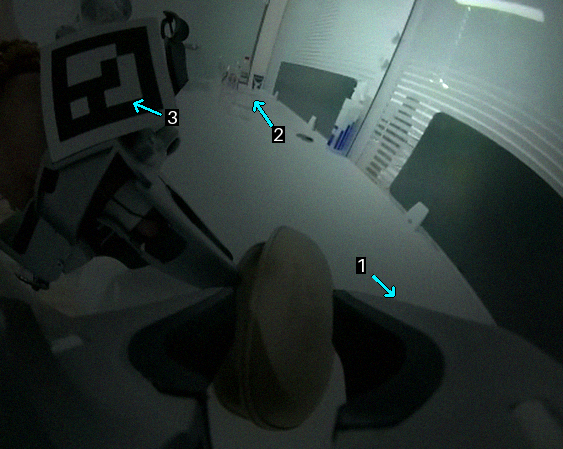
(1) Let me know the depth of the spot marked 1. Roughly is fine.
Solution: 24cm.
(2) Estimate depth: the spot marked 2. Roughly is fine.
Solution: 87cm.
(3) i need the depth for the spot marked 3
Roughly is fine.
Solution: 6cm.
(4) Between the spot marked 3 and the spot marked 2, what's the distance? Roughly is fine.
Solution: 102cm.
